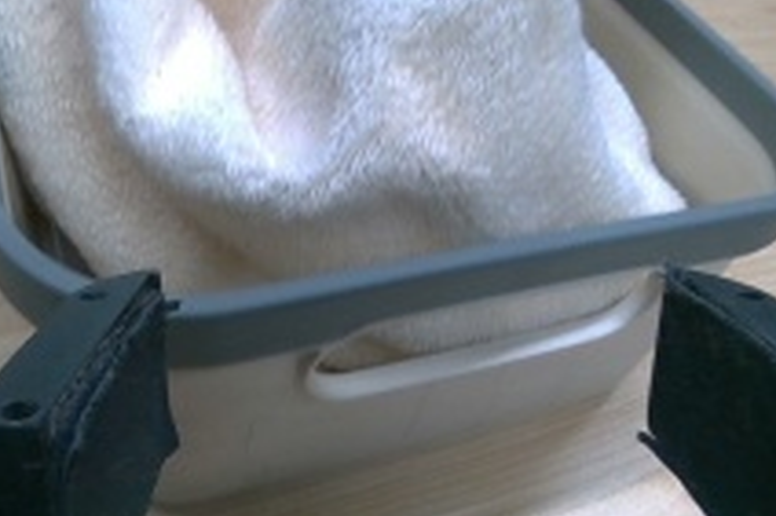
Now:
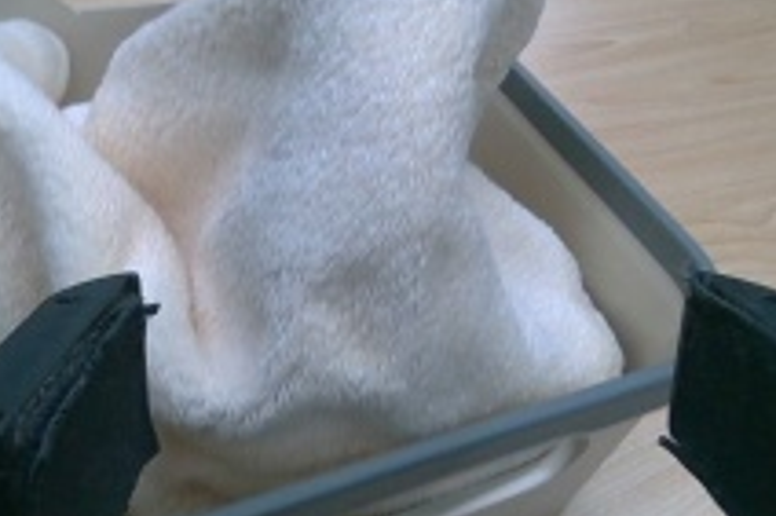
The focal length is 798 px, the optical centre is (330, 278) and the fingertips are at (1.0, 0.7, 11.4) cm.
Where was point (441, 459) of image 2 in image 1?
[520, 263]
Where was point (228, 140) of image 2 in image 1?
out of view
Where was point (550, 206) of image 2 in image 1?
[624, 66]
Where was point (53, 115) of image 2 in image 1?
out of view
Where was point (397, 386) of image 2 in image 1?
[481, 171]
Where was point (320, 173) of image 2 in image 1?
out of view
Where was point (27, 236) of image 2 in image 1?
[68, 16]
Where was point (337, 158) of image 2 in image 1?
out of view
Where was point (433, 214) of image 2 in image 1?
out of view
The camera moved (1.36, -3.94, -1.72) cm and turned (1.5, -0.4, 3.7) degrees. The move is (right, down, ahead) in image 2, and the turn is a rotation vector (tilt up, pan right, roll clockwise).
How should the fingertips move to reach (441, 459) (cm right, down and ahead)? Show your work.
In image 1: (520, 263)
Lens distortion: small
Without the rotation = (520, 263) rotated by (-1.5, 0.4, -3.7) degrees = (525, 271)
Shift in y = 271 − 459 = -188 px
Pixels from centre = 271 − 278 = -7 px
Depth = (focal length × move down − pixels from centre × move ahead) ÷ shift = (798 × (-3.94) − (-7) × (-1.72)) ÷ (-188) = (-3144.12 − 12.04) ÷ (-188) = -3156.16 ÷ (-188) = 16.8 cm
Right of the camera = (x − centre x) × depth ÷ focal length = (441 − 330) × 16.8 ÷ 798 = 2.3 cm
Down from the camera = (y − centre y) × depth ÷ focal length = (459 − 278) × 16.8 ÷ 798 = 3.8 cm
Offset = (right, down, depth) − fingertips = (2.3, 3.8, 16.8) − (1.0, 0.7, 11.4) = (1.3, 3.1, 5.4) cm
Is that point where the fingertips would close? no
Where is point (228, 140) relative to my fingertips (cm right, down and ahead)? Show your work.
In image 1: out of view, so can't triangulate
Estimated depth ≈ 20.3 cm
Right of the camera = (x − centre x) × depth ÷ focal length = (228 − 330) × 20.3 ÷ 798 = -2.6 cm
Down from the camera = (y − centre y) × depth ÷ focal length = (140 − 278) × 20.3 ÷ 798 = -3.5 cm
Offset = (right, down, depth) − fingertips = (-2.6, -3.5, 20.3) − (1.0, 0.7, 11.4) = (-3.6, -4.2, 8.9) cm
Is that point where the fingertips would close? no
